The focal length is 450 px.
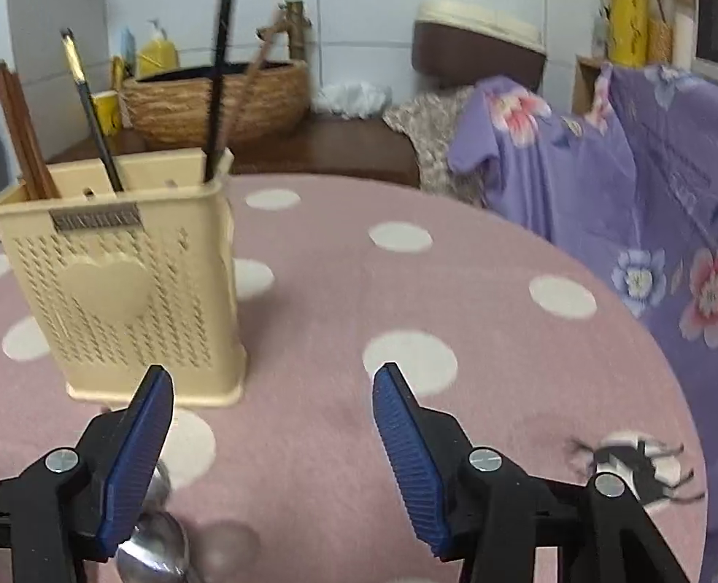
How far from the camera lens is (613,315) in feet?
1.27

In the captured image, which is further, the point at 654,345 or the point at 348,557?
the point at 654,345

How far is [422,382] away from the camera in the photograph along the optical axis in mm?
316

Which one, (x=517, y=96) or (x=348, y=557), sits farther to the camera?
(x=517, y=96)

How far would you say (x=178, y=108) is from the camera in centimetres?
67.4

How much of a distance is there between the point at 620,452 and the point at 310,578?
0.21 meters

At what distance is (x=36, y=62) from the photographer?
27.06 inches

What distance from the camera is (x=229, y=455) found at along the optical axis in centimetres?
25.4

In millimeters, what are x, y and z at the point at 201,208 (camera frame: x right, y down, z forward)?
(-76, -40, 205)

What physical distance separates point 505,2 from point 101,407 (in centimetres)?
118.4

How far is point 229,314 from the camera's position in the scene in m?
0.26

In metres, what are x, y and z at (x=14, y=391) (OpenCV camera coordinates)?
(-0.261, 0.085, 0.266)

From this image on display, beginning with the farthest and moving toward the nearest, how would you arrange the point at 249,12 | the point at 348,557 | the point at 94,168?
1. the point at 249,12
2. the point at 94,168
3. the point at 348,557

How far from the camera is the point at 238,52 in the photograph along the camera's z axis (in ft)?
3.27

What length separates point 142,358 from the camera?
0.850ft

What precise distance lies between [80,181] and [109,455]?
24.3cm

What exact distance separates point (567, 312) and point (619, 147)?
572 mm

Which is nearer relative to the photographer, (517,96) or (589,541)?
(589,541)

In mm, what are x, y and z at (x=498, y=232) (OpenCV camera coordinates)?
(169, -68, 521)

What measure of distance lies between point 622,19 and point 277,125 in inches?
32.72

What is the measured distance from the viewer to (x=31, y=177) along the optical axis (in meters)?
0.23

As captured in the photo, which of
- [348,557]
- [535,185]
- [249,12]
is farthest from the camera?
[249,12]

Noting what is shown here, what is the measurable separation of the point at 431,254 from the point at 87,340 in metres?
0.34
